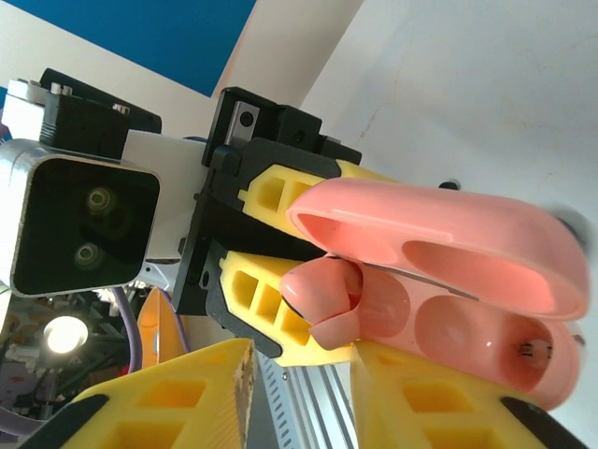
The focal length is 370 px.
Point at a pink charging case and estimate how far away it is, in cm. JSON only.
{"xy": [468, 281], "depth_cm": 6.8}
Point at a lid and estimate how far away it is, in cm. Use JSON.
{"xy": [499, 250], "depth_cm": 5.3}
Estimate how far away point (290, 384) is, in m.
0.461
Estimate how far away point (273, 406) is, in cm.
47.9
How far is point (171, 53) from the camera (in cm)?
59.2
